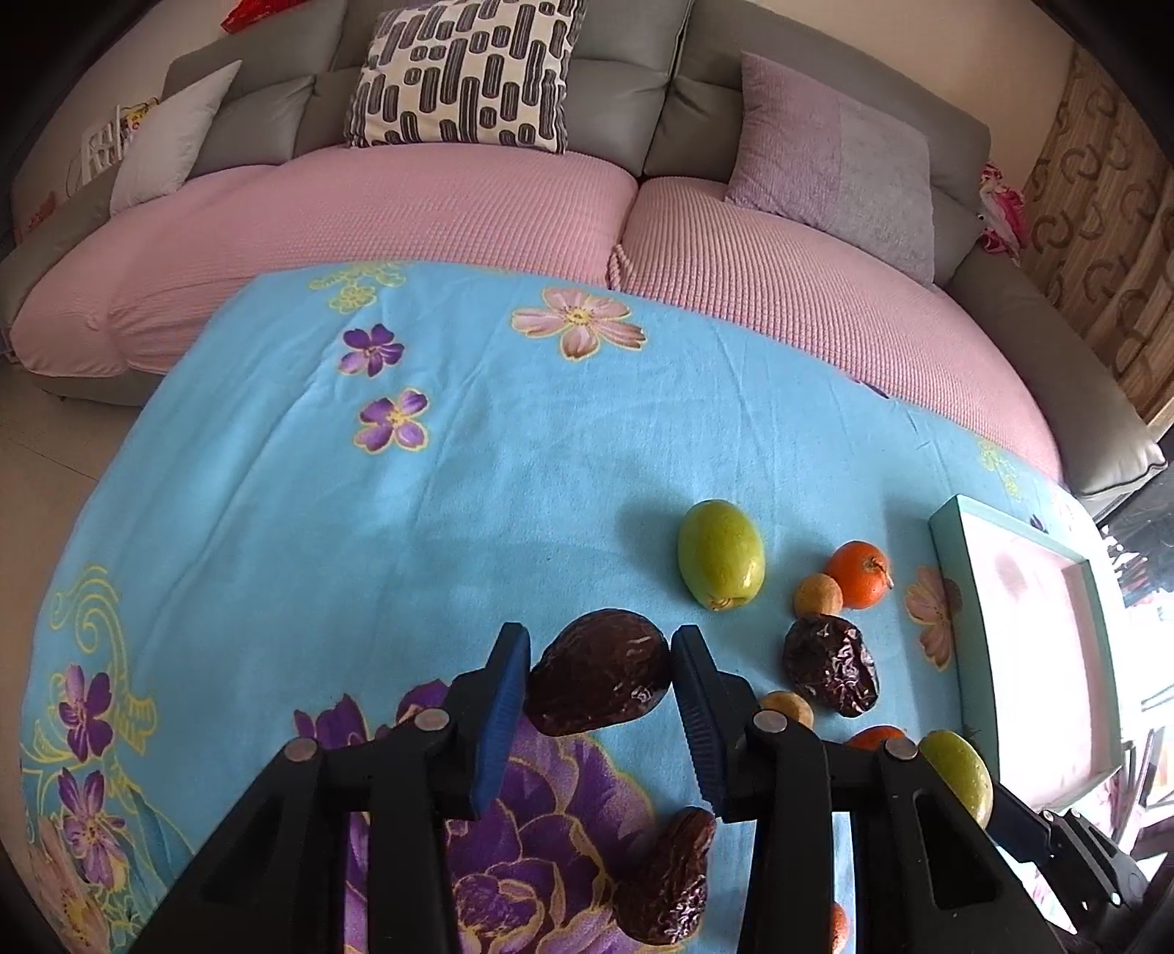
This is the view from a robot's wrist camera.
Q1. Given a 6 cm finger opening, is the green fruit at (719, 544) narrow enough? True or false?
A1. true

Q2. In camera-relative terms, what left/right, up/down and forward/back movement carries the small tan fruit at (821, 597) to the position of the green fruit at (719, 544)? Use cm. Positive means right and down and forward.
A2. [-5.4, -2.6, -0.6]

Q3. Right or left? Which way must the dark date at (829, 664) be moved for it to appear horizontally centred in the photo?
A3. left

